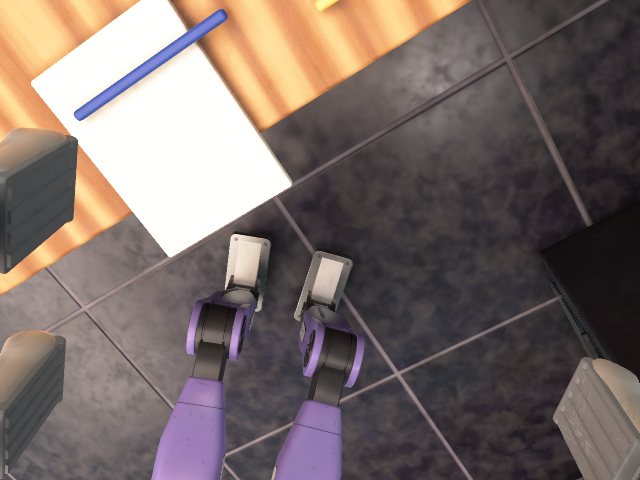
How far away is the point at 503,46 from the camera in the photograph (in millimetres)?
1270

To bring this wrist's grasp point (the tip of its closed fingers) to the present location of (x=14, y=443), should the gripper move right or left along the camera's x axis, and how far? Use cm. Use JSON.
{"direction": "left", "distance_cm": 7.0}

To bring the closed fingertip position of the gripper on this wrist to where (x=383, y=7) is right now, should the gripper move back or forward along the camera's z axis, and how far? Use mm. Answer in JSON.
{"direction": "forward", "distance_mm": 396}

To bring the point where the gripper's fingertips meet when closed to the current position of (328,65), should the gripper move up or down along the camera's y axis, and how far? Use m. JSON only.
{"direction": "up", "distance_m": 0.190}

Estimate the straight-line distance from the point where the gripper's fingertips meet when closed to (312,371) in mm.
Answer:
892

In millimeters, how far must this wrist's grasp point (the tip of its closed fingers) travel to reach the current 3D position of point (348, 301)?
1396

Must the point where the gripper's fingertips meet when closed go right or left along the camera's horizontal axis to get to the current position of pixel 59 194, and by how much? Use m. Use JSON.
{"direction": "left", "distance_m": 0.057}

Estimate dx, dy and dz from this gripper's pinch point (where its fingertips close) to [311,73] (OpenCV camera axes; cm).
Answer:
(-0.9, -18.3, 42.3)

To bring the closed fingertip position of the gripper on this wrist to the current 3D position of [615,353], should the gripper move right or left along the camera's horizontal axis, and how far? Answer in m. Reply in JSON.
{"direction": "right", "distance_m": 0.520}

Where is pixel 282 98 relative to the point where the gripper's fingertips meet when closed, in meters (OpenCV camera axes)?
(-0.038, -0.162, 0.434)

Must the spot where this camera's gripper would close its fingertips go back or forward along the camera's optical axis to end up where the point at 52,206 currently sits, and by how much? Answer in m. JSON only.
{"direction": "back", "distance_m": 0.026}

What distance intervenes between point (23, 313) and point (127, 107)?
1.22 meters

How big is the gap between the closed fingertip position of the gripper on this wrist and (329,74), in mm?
460

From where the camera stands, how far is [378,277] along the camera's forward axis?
1.51 m

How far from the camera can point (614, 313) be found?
3.745ft

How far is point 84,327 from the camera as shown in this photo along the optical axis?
1604mm

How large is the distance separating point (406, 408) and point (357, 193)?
65.2 centimetres

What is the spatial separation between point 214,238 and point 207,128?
2.987ft

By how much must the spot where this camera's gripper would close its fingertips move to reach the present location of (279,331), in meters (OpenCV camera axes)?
(-0.108, 0.218, 1.434)

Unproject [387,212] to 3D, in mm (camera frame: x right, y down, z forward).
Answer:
(161, -66, 1435)
